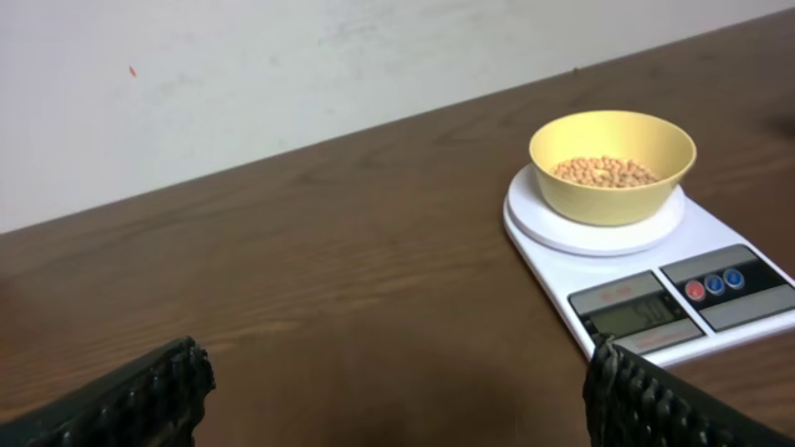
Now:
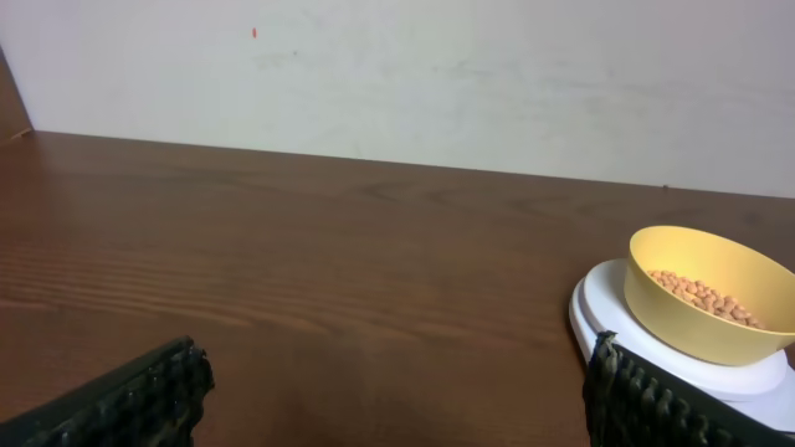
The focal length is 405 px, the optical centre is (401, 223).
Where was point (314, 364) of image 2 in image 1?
[298, 356]
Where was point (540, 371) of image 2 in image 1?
[492, 286]
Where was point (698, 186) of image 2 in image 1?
[604, 58]
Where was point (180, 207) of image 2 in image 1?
[135, 264]
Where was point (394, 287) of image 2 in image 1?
[349, 261]
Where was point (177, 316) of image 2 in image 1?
hidden
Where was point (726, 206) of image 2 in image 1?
[632, 68]
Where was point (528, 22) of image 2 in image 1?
out of view
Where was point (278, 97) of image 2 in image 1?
[185, 124]
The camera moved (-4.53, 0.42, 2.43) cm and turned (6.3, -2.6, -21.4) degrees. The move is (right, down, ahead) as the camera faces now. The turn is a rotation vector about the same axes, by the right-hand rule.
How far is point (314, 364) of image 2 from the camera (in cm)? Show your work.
Same point in image 1: (298, 356)
Lens distortion: small
With the camera's turn undone = (298, 356) rotated by (-6.3, 2.6, 21.4) degrees = (263, 359)
Parallax in x = 263 − 314 = -51 px
Pixels from centre = 263 − 401 = -138 px
Depth = (focal length × move right − pixels from centre × move ahead) ÷ parallax = (405 × (-4.53) − (-138) × 2.43) ÷ (-51) = (-1834.65 − (-335.34)) ÷ (-51) = -1499.31 ÷ (-51) = 29.4 cm
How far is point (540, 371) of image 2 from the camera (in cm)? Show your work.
Same point in image 1: (492, 286)
Lens distortion: small
With the camera's turn undone = (492, 286) rotated by (-6.3, 2.6, 21.4) degrees = (475, 366)
Parallax in x = 475 − 540 = -65 px
Pixels from centre = 475 − 401 = 74 px
Depth = (focal length × move right − pixels from centre × move ahead) ÷ parallax = (405 × (-4.53) − 74 × 2.43) ÷ (-65) = (-1834.65 − 179.82) ÷ (-65) = -2014.47 ÷ (-65) = 31.0 cm
